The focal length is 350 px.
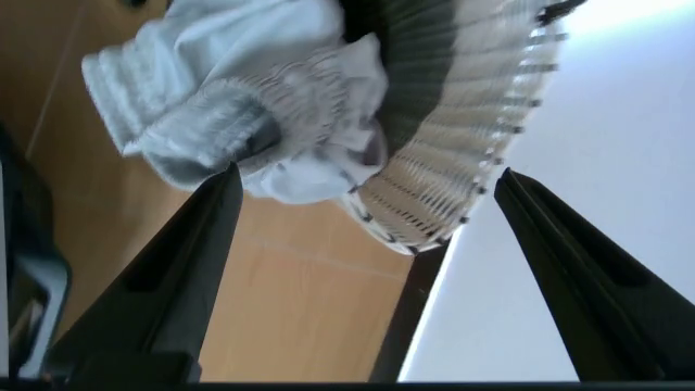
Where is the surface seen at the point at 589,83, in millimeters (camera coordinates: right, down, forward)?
(487, -227, 693)

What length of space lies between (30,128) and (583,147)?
931mm

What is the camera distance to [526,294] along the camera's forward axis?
0.698 meters

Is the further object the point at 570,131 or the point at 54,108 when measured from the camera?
the point at 570,131

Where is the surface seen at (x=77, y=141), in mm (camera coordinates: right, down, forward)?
(-408, -85, 533)

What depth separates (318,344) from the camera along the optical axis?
2.848 ft

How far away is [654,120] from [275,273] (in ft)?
2.488

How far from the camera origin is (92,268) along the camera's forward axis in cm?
58.5

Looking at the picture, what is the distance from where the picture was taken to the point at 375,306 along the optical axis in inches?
36.38

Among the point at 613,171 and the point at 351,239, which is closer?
the point at 613,171

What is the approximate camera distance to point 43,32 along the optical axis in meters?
0.485

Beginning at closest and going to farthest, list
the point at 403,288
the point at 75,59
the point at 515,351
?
1. the point at 75,59
2. the point at 515,351
3. the point at 403,288

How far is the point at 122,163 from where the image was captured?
0.571m

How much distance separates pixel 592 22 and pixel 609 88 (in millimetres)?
170

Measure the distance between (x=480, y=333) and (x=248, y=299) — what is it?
0.505 meters

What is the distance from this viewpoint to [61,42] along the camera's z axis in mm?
496

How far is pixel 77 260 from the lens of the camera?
1.883 feet

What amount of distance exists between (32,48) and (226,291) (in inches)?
20.08

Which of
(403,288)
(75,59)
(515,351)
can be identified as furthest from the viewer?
(403,288)

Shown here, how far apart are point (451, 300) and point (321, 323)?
31.6 centimetres

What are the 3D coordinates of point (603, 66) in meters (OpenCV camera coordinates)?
(0.506, -0.255, 0.679)

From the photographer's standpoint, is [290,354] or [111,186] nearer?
[111,186]

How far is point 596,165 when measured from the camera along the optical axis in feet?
2.116
